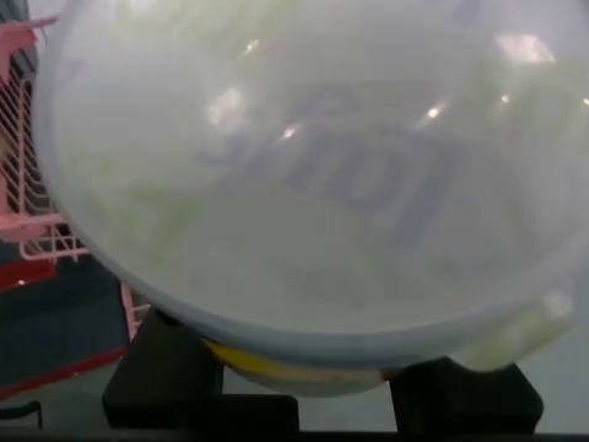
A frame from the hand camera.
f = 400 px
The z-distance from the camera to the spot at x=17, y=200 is four hundred eight millimetres.
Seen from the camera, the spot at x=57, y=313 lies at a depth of eight hundred ninety-nine millimetres.
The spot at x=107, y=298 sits nine hundred twenty-nine millimetres from the camera.
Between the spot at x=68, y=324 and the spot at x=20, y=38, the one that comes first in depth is the spot at x=20, y=38.
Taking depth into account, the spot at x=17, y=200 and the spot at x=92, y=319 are five hundred eighty-eight millimetres apart.
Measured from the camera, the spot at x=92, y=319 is nine hundred seven millimetres away.
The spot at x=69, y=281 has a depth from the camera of nine hundred thirty-one millimetres.
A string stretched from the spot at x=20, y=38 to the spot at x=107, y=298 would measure six hundred nineteen millimetres.
